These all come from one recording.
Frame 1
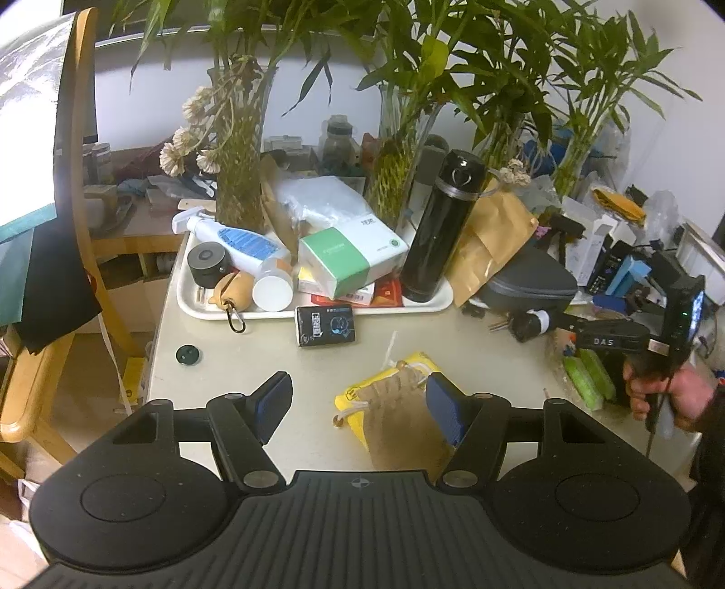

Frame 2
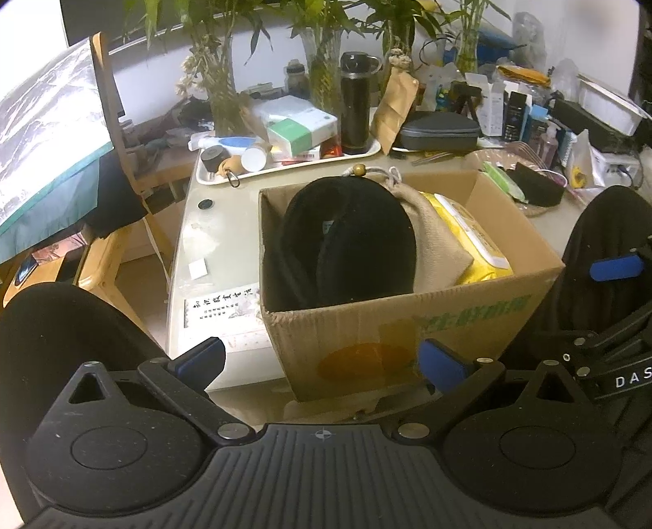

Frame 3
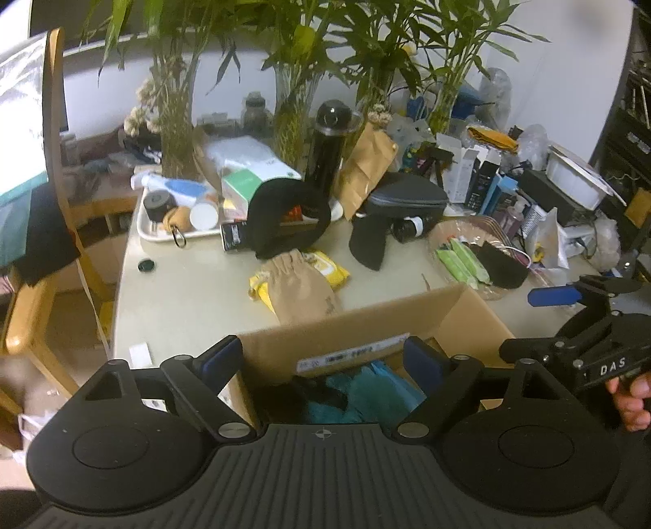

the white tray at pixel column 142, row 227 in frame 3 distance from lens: 505 mm
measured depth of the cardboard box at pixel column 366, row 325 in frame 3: 273 mm
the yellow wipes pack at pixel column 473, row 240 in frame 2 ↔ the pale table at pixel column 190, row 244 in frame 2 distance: 452 mm
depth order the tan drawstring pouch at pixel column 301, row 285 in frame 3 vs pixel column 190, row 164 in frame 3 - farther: pixel column 190, row 164 in frame 3
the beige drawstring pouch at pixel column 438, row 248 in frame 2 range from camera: 245 mm
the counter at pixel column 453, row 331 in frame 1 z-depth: 509 mm
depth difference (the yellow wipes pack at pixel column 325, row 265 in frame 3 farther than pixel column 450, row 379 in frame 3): 397 mm
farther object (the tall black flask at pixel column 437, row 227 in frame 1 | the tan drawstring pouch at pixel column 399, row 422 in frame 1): the tall black flask
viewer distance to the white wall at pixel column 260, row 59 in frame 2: 1006 mm
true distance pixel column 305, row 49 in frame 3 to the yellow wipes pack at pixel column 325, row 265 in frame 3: 372 mm
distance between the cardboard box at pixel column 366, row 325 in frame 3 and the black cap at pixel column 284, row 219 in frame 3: 261 mm
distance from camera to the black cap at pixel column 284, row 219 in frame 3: 475 mm
